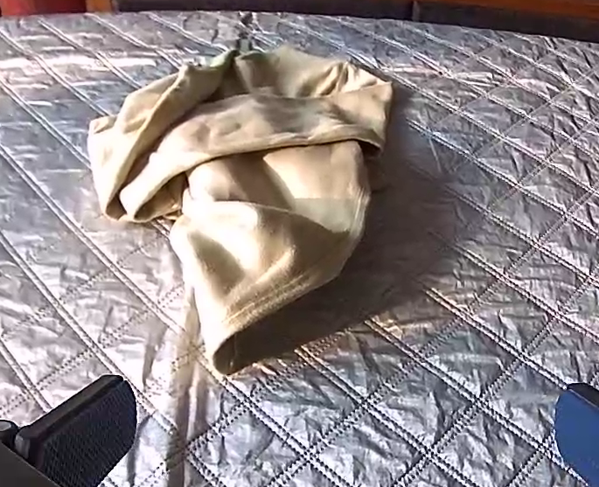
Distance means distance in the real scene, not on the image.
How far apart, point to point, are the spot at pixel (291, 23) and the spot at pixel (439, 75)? ~0.18m
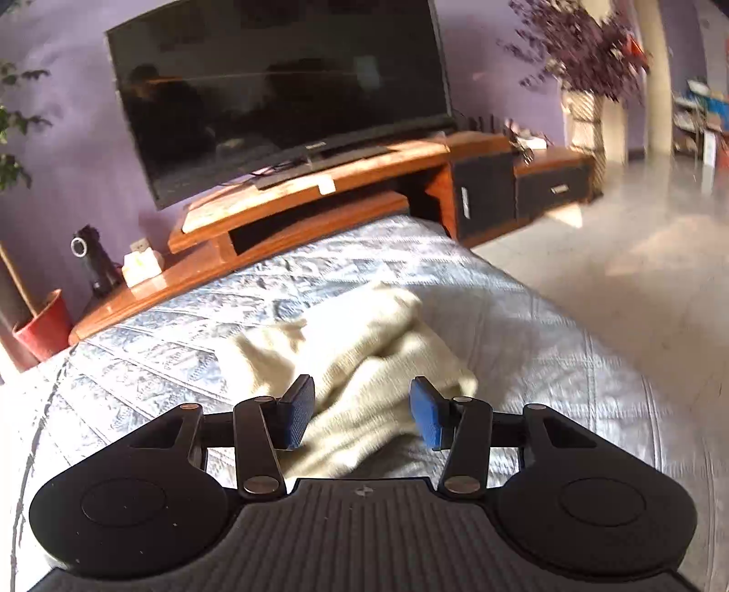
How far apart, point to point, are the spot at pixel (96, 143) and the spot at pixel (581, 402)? ~1.44m
